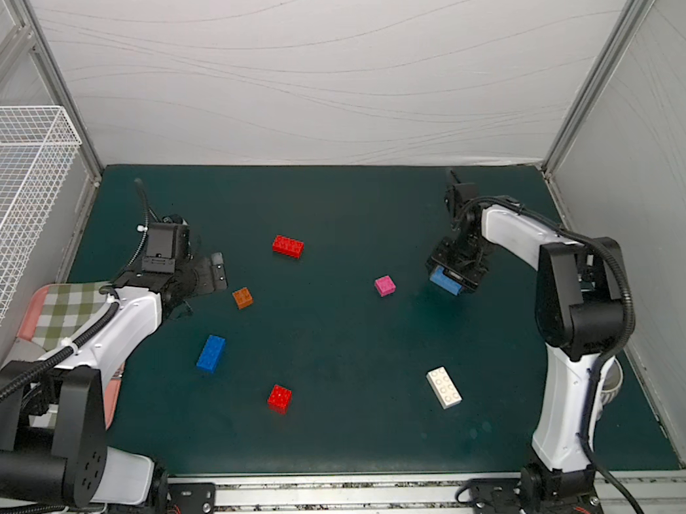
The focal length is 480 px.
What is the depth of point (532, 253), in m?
0.639
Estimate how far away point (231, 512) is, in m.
0.760
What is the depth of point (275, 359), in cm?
90.5
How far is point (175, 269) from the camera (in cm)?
70.9
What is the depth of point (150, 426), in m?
0.821
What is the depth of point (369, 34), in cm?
99.8
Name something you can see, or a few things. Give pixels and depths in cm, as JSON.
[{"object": "red sloped lego brick", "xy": [292, 247], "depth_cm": 106.8}]
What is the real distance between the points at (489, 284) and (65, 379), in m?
0.742
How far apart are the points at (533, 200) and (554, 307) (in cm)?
70.1
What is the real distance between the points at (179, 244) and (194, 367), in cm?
28.8
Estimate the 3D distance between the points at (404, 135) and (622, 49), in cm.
48.2
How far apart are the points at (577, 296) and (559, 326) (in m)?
0.042
